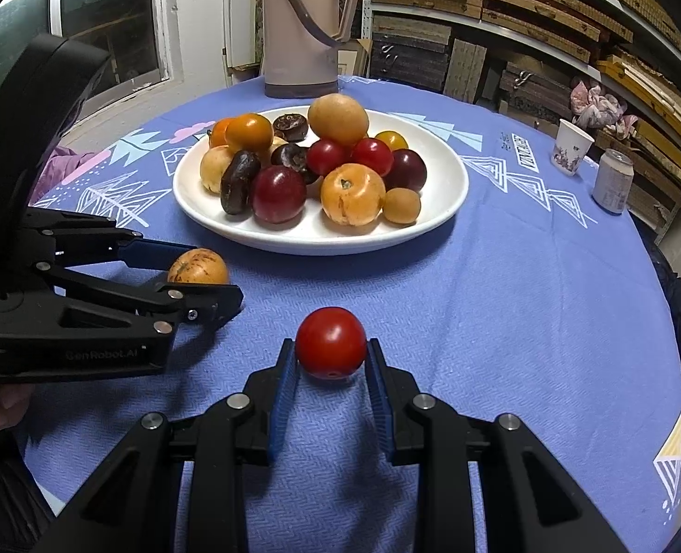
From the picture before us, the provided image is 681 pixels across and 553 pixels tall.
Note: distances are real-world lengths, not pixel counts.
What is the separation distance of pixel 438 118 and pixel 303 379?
0.483 meters

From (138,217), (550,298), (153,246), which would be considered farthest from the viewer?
(138,217)

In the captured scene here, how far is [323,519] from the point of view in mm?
90

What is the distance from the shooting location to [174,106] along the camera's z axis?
1.075 m

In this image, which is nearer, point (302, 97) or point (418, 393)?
point (418, 393)

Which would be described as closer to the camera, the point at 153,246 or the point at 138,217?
the point at 153,246

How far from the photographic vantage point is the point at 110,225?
133mm

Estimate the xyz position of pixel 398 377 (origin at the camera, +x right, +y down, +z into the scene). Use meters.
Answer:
(0.020, 0.034, 0.093)

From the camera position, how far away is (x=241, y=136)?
18.9cm

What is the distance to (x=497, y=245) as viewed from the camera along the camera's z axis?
212 mm

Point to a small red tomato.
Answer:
(331, 343)

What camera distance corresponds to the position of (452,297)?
0.576 feet

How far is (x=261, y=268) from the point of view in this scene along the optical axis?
183 millimetres

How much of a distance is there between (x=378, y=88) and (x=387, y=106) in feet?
0.472

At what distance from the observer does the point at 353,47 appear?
1.077 m

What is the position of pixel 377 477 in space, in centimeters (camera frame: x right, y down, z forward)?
(1.7, 9.0, 10.5)

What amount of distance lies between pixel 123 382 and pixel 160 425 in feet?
0.325

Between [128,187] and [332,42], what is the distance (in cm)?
43.0
